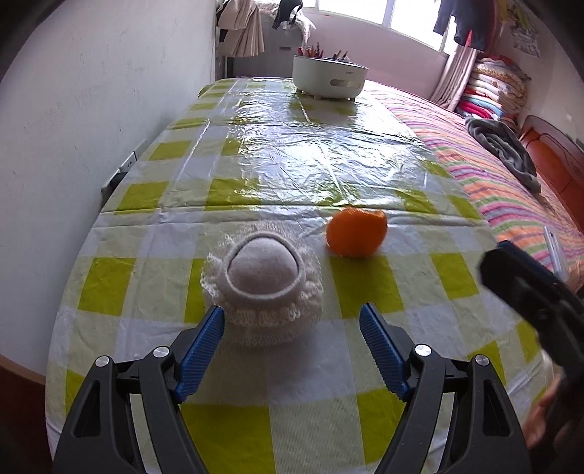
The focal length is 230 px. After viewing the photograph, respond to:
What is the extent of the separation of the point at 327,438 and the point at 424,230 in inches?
8.95

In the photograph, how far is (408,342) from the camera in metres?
0.08

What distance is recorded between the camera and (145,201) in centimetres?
20.7

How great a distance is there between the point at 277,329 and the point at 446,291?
0.547 feet

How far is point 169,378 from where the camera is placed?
2.41 inches

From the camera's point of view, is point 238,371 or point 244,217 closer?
point 238,371

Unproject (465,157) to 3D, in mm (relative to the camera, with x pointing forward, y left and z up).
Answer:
(425, -456, 238)

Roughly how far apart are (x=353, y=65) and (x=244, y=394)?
701 mm

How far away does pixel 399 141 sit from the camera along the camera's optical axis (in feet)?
1.27

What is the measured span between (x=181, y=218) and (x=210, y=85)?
70.6cm

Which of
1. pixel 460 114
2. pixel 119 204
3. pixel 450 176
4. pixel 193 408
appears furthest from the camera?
pixel 460 114

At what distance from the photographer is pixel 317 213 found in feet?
0.72

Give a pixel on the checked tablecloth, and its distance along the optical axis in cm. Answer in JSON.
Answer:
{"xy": [292, 153], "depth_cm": 29.3}

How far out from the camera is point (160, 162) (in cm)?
25.6

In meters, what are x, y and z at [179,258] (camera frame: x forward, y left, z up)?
(0.171, 0.094, -0.009)

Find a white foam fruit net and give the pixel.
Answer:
(263, 288)

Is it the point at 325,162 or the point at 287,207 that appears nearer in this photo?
the point at 287,207

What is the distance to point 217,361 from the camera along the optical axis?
0.13 metres

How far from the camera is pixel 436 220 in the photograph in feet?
0.79
